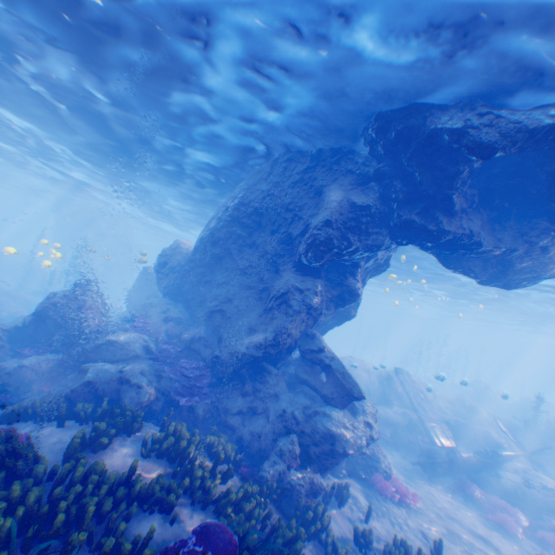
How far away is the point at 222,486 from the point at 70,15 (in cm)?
1396

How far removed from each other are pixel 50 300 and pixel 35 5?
10110 millimetres

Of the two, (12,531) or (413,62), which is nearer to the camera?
(12,531)

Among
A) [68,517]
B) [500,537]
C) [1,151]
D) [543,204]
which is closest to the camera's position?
[68,517]

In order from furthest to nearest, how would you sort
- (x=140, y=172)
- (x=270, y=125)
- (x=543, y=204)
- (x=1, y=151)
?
(x=1, y=151)
(x=140, y=172)
(x=270, y=125)
(x=543, y=204)

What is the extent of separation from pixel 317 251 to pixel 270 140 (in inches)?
208

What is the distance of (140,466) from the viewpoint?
694 centimetres

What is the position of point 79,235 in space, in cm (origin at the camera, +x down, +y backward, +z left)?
(-593, -3916, 2796)

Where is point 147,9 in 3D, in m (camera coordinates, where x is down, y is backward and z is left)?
(-6.88, -7.14, 3.33)

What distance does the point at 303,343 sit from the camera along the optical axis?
11.7m

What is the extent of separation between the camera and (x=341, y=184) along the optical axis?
1061 cm

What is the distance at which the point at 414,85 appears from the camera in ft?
23.6

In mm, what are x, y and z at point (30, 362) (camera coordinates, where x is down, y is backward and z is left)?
(3202, -10508, 9342)

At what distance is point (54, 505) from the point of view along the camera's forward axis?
483cm

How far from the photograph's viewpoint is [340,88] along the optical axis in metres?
7.92

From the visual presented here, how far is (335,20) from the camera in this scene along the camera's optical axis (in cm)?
615

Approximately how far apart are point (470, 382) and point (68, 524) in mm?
41960

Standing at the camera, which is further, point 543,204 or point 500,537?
point 500,537

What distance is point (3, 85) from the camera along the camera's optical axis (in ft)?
42.6

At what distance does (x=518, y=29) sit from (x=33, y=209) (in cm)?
9800

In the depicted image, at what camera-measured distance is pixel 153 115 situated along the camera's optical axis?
39.5 ft

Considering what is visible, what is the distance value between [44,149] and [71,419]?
21.9m

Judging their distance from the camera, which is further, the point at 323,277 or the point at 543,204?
the point at 323,277
